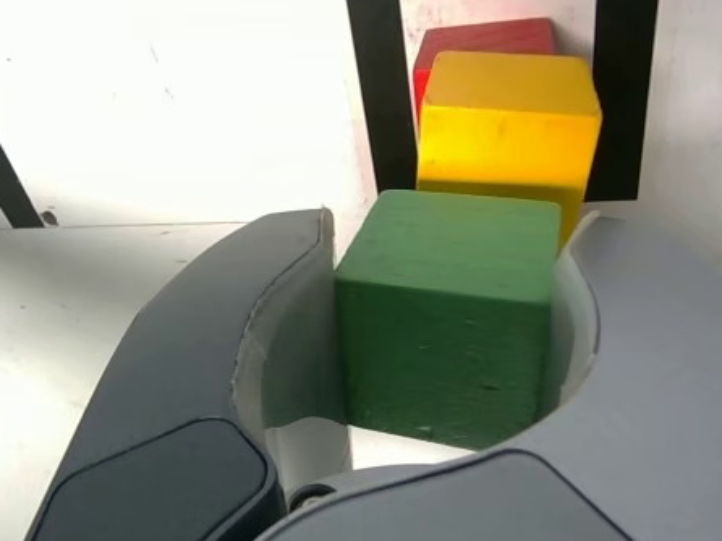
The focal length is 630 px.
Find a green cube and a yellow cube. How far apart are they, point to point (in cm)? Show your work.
Green cube: pixel (408, 298), depth ≈ 11.2 cm
Yellow cube: pixel (509, 120), depth ≈ 13.8 cm
Difference in the image plane ≈ 4.5 cm
Depth difference = 13.8 − 11.2 = 2.6 cm
Straight-line distance = √(difference in the image plane² + depth difference²) = √(4.5² + 2.6²) = 5.2 cm
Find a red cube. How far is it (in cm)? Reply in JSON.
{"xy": [515, 38], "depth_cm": 19.3}
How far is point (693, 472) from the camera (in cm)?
6.0
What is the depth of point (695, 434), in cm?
6.3
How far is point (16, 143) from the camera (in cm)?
28.1
